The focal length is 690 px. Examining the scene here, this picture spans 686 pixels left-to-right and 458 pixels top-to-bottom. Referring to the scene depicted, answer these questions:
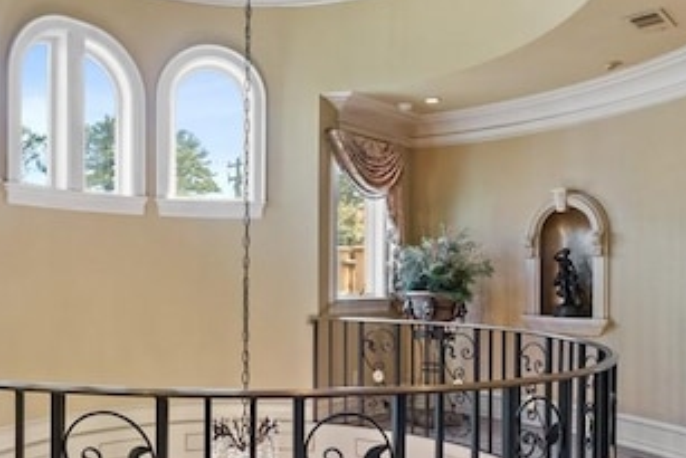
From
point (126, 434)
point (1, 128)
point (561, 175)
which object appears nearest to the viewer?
point (1, 128)

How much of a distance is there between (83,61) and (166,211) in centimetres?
125

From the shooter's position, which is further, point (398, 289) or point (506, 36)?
point (398, 289)

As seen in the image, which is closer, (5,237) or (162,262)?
(5,237)

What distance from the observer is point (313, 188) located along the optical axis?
595cm

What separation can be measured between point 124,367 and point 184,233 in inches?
46.1

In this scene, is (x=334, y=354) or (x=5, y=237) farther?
(x=334, y=354)

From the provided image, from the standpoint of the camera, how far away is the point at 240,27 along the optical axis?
591 cm

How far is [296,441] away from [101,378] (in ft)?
10.7

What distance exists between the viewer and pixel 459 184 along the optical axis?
7.00 meters

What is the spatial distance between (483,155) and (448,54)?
1559 mm

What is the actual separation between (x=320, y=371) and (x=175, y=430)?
4.34 ft

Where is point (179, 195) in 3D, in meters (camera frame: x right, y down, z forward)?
(-1.35, -0.26, 5.64)

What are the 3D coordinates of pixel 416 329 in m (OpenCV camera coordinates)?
(0.66, 0.94, 6.45)

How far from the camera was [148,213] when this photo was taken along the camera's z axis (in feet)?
17.6

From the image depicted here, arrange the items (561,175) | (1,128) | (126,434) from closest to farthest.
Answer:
(1,128)
(126,434)
(561,175)

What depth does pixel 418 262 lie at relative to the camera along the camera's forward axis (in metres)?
6.37

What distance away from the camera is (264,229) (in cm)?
585

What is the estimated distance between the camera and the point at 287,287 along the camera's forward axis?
5880 mm

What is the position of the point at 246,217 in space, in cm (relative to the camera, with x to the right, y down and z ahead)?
(-77, -8, 548)

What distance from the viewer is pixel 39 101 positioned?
4902 millimetres

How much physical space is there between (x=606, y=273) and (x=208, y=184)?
11.0 feet

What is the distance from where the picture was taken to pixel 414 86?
584 cm
